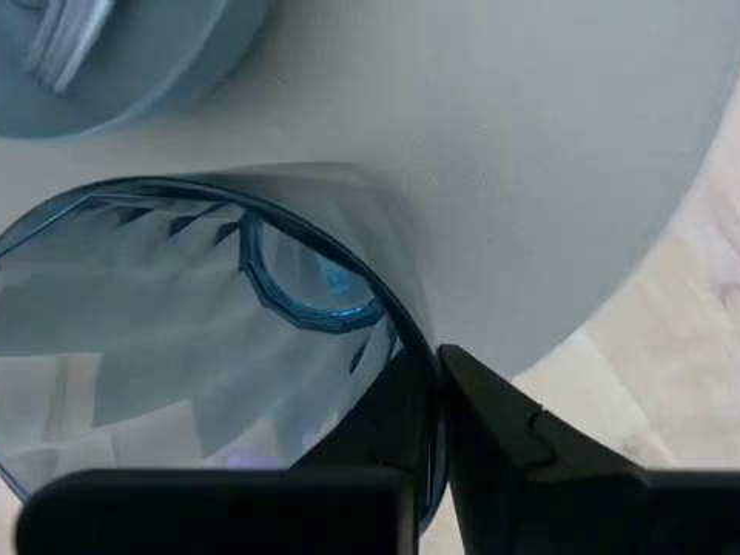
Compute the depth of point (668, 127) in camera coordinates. The depth is 17.8 cm.
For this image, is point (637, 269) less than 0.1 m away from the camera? No.
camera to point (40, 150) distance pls Roughly 23.1 cm.
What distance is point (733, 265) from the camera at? About 18.5 cm from the camera.
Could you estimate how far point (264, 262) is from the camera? 16.0 cm from the camera.
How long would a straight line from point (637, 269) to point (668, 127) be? 5.4 cm
